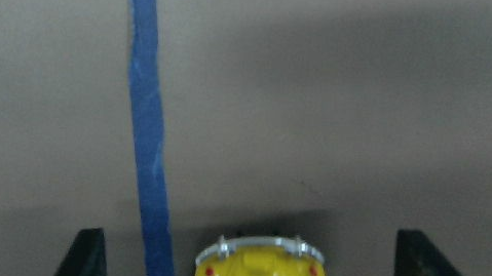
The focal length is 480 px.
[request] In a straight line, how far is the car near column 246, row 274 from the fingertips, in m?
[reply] 0.012
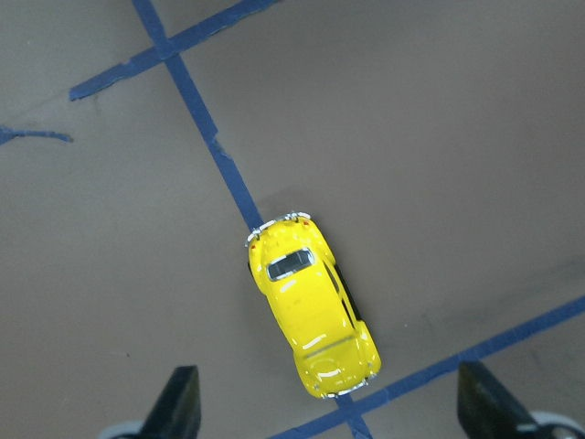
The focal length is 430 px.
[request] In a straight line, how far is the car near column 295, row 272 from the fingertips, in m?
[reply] 0.075
